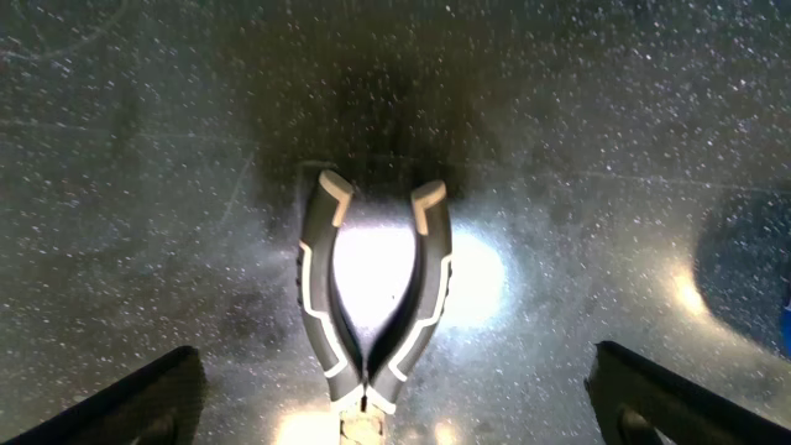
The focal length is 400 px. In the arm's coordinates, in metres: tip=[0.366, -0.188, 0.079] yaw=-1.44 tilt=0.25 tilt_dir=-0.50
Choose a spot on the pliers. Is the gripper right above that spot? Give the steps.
Pliers: pixel (318, 287)
Where the gripper would land: (374, 268)
Offset right in the image ≈ -0.021 m
Offset up in the image ≈ 0.000 m
Image right, in the arm's axes = (cos(yaw), sin(yaw)) = (cos(-1.44), sin(-1.44)) = (0.130, -0.991)
Image up, in the arm's axes = (-sin(yaw), cos(yaw)) = (0.991, 0.130)
Move = offset right · image right + offset up · image up = -0.021 · (0.130, -0.991) + 0.000 · (0.991, 0.130) = (-0.003, 0.021) m
Target = tip + move = (0.366, -0.188) + (-0.003, 0.021) = (0.363, -0.167) m
Length of the move = √((-0.003)² + 0.021²) = 0.021 m
Lined up (within 0.02 m)? 0.021 ≥ 0.02, so no
